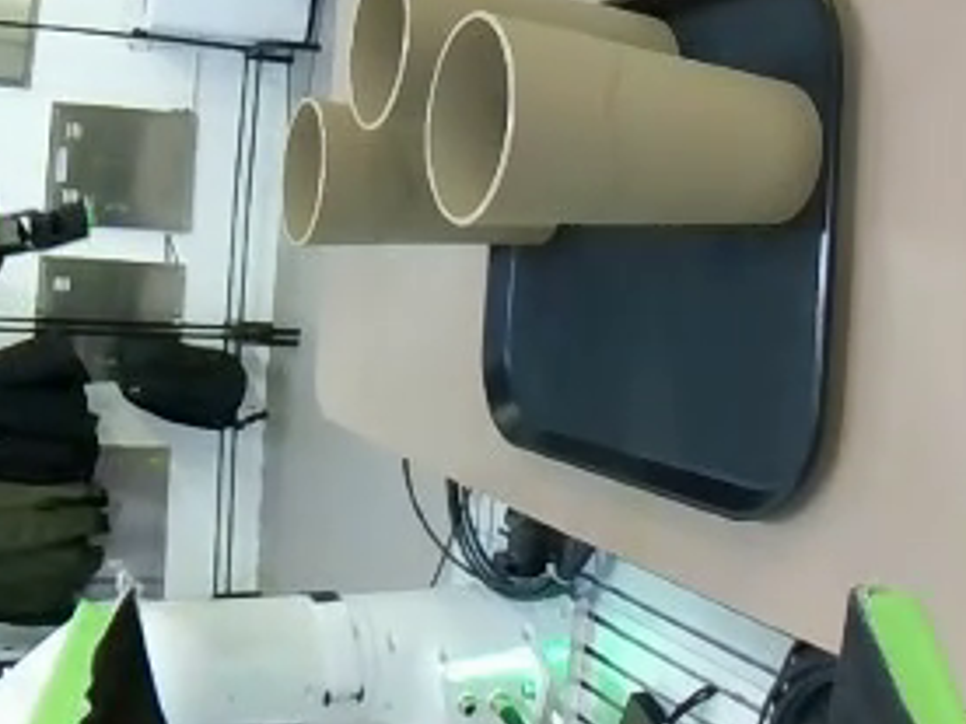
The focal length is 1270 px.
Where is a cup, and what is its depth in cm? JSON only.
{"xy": [554, 127], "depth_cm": 47.7}
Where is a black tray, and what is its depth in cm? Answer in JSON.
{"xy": [663, 358], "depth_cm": 65.4}
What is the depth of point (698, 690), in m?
0.848
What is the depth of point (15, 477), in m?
3.935
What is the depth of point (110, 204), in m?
4.303
